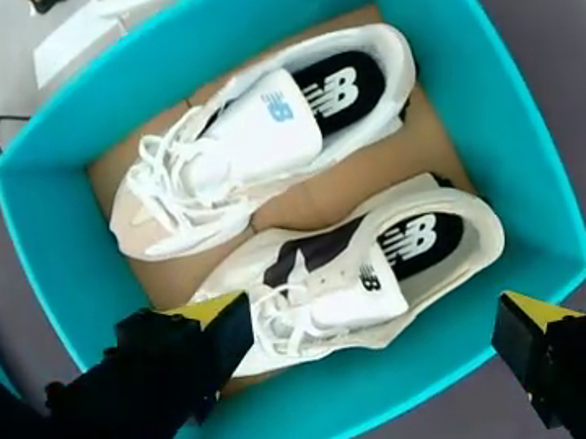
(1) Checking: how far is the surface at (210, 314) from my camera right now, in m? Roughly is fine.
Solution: about 0.09 m
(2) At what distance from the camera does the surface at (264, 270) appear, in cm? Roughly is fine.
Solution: about 27 cm
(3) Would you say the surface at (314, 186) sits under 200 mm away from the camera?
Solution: no
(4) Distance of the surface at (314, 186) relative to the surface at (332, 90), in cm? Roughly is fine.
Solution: about 9 cm
